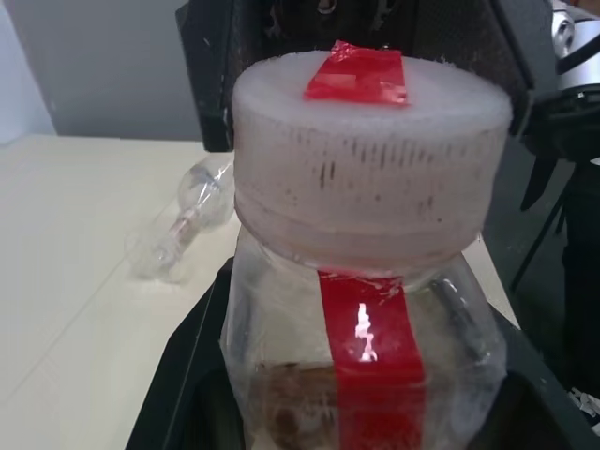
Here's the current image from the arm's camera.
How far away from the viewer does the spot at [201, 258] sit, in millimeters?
381 mm or so.
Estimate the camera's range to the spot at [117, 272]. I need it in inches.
About 14 in from the camera.
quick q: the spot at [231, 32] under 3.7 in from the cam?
yes
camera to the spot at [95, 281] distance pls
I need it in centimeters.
Somewhere near 36 cm.
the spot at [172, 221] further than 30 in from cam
no
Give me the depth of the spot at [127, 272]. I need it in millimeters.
365 mm, roughly.
